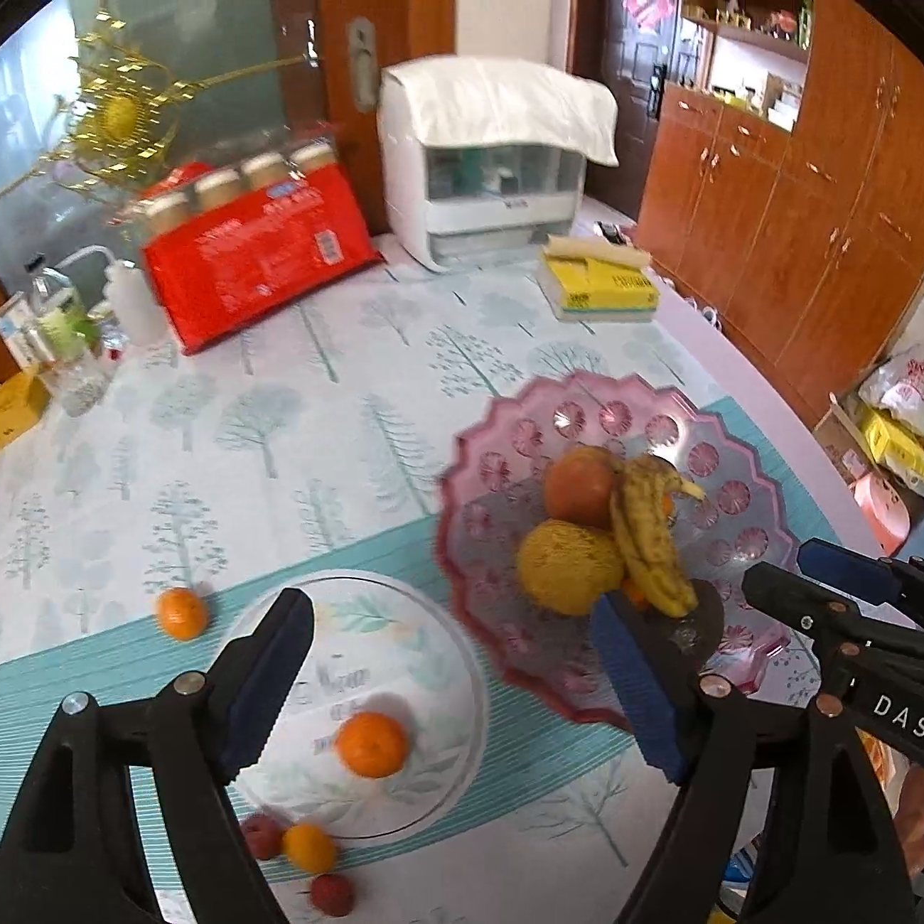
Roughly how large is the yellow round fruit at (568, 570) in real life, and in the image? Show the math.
Real size ~ 5.8 cm
Opposite edges: (558, 614), (580, 526)
Size in the image = sqrt((580 - 558)**2 + (614 - 526)**2) = 91 px
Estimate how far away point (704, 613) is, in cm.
22.9
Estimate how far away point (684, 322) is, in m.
0.511
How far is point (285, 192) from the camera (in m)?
0.421
